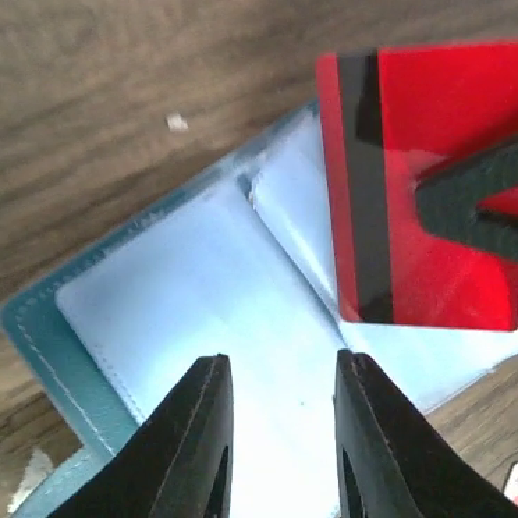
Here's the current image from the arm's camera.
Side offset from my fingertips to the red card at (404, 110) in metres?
right: 0.032
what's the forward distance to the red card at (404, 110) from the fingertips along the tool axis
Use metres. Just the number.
0.068
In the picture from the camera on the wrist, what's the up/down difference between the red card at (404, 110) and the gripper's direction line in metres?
up: 0.030
